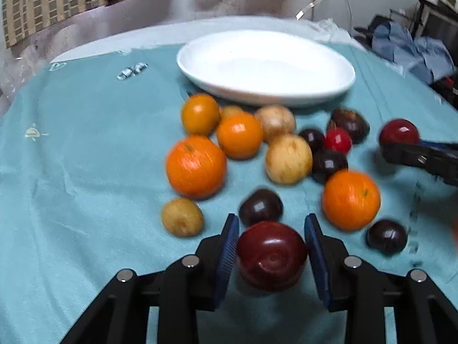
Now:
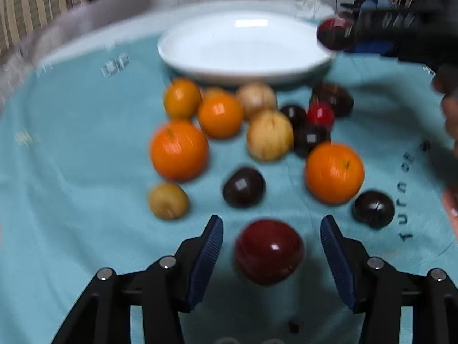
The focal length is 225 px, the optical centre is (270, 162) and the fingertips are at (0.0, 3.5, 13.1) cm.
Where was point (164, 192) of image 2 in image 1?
[179, 207]
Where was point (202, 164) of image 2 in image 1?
[220, 183]
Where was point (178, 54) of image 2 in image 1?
[198, 69]
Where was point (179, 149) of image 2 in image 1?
[197, 165]
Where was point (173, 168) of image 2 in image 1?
[189, 184]
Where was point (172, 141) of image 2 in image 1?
[191, 156]
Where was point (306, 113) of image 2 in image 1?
[324, 139]
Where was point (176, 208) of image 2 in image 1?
[190, 224]
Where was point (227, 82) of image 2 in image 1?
[245, 100]
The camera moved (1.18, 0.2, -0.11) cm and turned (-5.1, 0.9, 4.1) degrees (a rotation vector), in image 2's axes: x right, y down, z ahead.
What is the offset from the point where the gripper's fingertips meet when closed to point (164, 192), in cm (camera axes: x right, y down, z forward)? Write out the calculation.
In image 1: (179, 207)
Lens distortion: too large to triangulate
Estimated depth ≈ 13.4 cm
Right of the camera ≈ -6.9 cm
Down from the camera ≈ 2.0 cm
Offset = (right, down, depth) − fingertips = (-6.9, 2.0, 13.4) − (0.0, 3.5, 13.1) = (-6.9, -1.5, 0.3) cm
Between the fingers? no
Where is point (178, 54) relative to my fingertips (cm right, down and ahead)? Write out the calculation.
In image 1: (198, 69)
Lens distortion: too large to triangulate
Estimated depth ≈ 27.5 cm
Right of the camera ≈ -13.1 cm
Down from the camera ≈ -15.3 cm
Offset = (right, down, depth) − fingertips = (-13.1, -15.3, 27.5) − (0.0, 3.5, 13.1) = (-13.1, -18.8, 14.4) cm
Between the fingers? no
